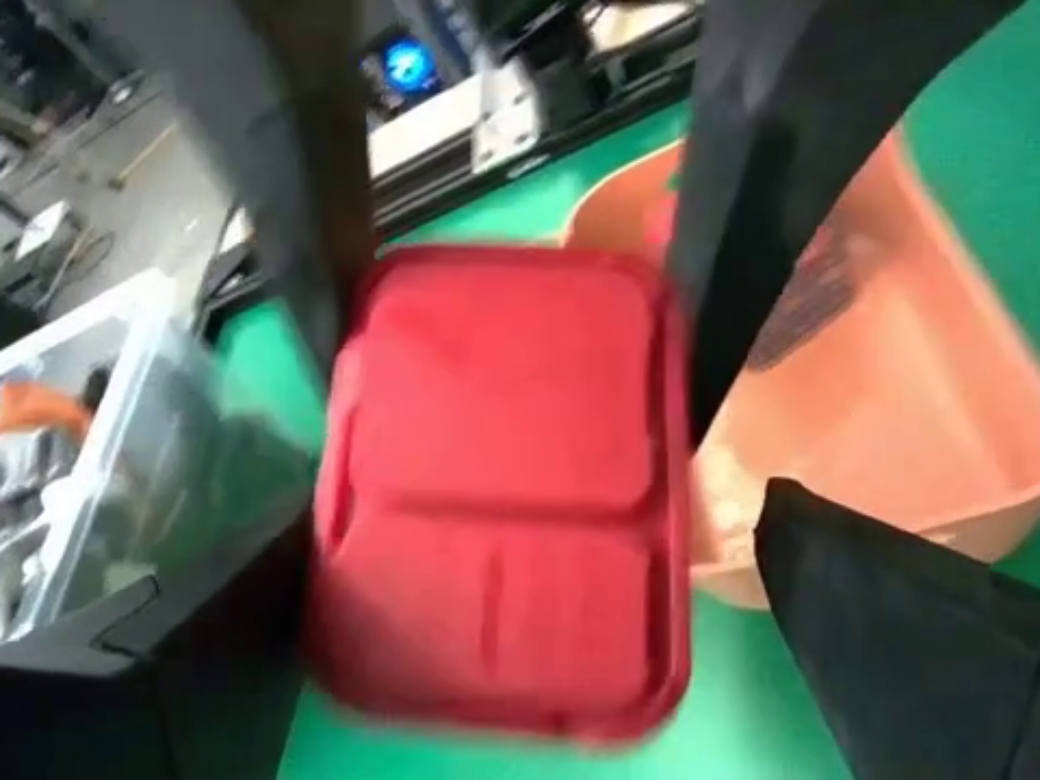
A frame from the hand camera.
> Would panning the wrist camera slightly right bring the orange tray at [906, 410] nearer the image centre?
yes
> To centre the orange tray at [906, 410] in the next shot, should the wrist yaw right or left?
right
